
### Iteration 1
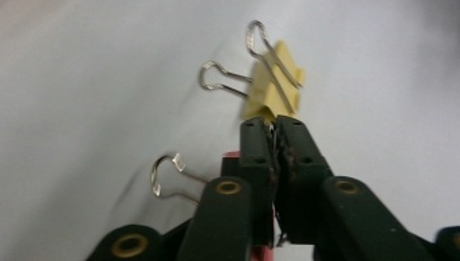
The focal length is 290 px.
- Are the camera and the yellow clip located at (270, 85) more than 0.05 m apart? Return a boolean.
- True

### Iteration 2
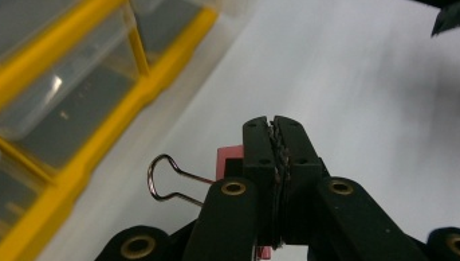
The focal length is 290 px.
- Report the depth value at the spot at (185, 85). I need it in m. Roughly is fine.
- 0.30 m.

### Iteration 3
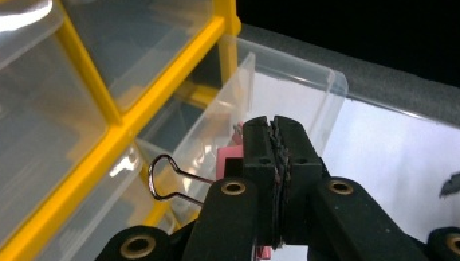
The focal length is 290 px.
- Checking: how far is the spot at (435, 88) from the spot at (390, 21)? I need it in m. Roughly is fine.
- 0.34 m.
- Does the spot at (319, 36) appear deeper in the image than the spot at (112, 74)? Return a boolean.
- True
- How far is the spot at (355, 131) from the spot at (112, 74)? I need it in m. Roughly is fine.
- 0.36 m.

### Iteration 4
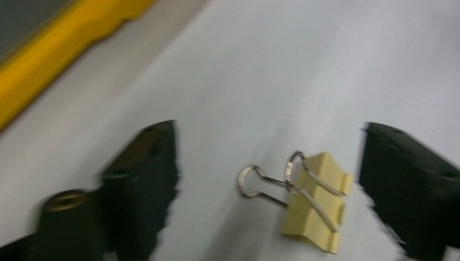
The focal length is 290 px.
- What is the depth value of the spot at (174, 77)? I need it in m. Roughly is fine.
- 0.18 m.
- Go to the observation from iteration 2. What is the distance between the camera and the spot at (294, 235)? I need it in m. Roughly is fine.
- 0.08 m.
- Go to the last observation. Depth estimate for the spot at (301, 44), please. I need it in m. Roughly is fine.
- 0.19 m.
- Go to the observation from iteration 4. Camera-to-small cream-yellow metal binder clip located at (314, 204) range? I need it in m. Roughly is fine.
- 0.13 m.
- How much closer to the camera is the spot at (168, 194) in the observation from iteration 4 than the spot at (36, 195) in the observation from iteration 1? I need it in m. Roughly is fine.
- 0.03 m.
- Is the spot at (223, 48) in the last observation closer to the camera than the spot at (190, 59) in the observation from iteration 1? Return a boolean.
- False
